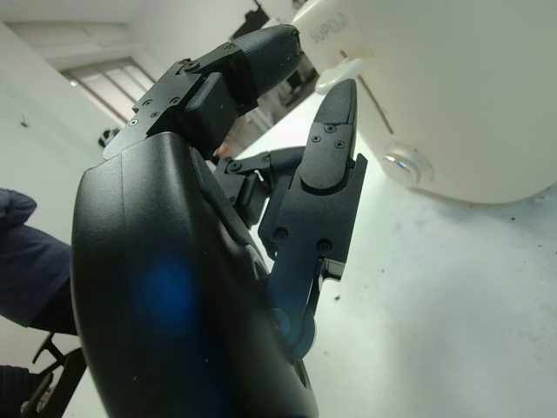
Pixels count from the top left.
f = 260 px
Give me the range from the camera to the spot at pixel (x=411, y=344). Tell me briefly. I'd say 147 mm.
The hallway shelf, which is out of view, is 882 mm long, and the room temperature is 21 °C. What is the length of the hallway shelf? The hallway shelf is 882 mm long.
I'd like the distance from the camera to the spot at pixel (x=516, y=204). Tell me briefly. Its depth is about 157 mm.
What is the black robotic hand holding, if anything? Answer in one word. Nothing
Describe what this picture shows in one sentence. A black robotic hand with jointed fingers is seen close up over a pale surface, next to a large, smooth white object with a shiny round part on it.
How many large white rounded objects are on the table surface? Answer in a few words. Just one
